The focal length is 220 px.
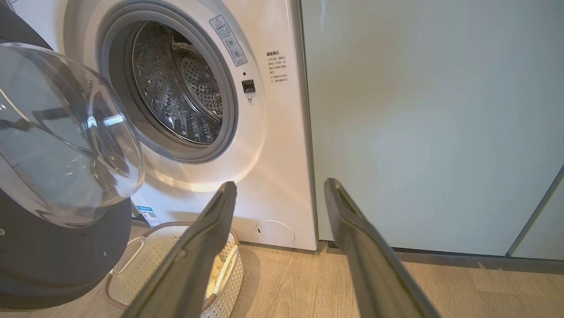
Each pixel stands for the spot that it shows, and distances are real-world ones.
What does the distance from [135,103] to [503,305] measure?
978mm

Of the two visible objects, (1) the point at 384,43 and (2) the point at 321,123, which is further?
(2) the point at 321,123

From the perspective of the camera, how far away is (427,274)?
0.529m

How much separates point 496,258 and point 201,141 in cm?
76.3

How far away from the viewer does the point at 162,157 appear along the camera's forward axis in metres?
0.565

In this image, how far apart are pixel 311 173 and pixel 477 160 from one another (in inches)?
11.38

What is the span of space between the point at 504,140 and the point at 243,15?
449 millimetres

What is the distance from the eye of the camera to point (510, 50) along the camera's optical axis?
26.4 cm

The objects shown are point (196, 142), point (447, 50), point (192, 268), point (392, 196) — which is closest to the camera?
point (192, 268)

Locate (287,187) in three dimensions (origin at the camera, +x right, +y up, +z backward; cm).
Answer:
(1.6, -6.8, -48.6)

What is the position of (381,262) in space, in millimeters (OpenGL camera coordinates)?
(30, -31, -62)

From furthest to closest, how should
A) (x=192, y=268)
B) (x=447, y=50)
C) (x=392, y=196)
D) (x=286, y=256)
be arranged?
1. (x=286, y=256)
2. (x=392, y=196)
3. (x=447, y=50)
4. (x=192, y=268)

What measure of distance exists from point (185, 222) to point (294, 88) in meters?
0.482

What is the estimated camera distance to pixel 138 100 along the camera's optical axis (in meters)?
0.542

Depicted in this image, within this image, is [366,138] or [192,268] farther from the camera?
[366,138]

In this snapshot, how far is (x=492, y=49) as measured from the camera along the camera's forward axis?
0.882 ft

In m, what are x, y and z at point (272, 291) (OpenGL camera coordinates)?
(-0.019, -0.340, -0.546)

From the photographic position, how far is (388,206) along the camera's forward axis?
17.70 inches

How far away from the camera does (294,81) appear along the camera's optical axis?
351mm

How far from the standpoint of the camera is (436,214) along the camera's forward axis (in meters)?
0.431

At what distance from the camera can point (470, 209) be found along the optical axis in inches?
16.00

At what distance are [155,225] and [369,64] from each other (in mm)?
808

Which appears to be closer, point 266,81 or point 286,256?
point 266,81
